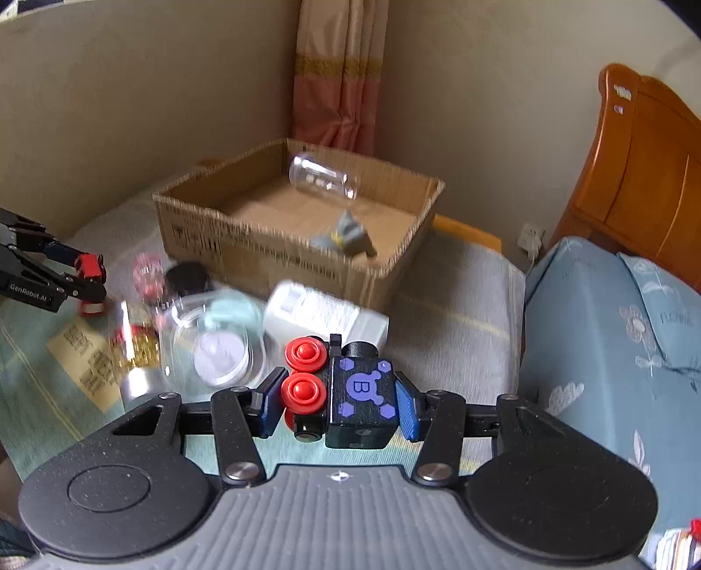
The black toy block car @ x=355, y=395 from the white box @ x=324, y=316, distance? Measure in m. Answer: 0.103 meters.
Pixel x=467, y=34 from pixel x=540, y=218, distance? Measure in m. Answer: 0.690 meters.
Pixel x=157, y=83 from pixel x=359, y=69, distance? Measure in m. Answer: 0.504 meters.
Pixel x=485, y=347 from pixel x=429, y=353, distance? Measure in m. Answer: 0.064 meters.
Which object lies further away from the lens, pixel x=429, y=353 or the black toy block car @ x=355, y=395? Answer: Pixel x=429, y=353.
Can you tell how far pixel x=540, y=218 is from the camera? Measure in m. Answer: 0.988 meters.
